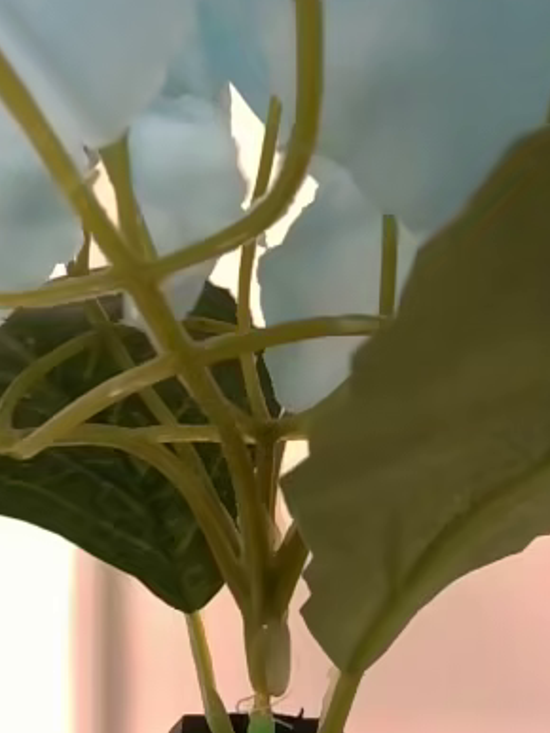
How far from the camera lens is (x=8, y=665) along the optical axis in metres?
0.29

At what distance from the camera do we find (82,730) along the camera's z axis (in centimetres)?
28.7

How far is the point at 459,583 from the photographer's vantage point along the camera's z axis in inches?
11.72

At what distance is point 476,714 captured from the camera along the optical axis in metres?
0.29

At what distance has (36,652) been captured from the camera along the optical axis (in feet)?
0.96

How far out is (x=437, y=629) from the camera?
295 mm

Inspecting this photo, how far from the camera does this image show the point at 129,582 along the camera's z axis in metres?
0.30
